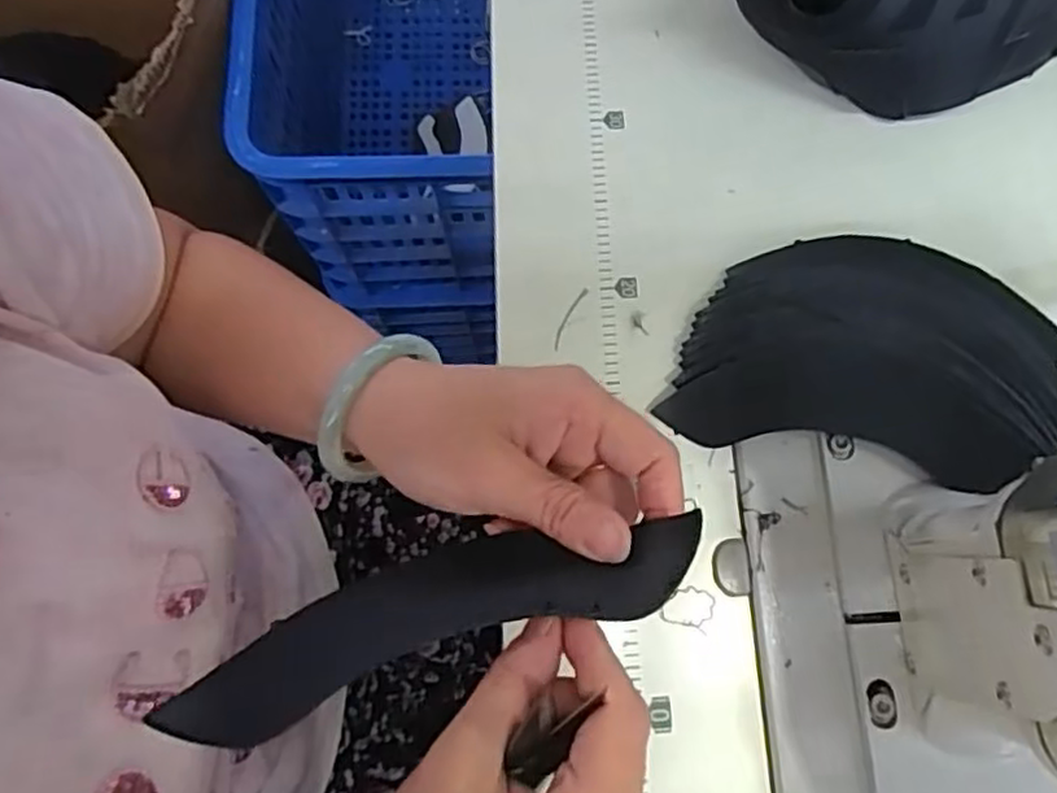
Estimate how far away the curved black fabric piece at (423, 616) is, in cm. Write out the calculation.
Endpoints: (150, 713), (703, 526)
Real size: about 18.6 cm
Size in pixels = sqrt((703 - 150)^2 + (713 - 526)^2) = 584 px
Focal length: about 780 px
Distance from the camera = focal length * real size / size in pixels = 780 * 18.6 / 584 = 24.8 cm
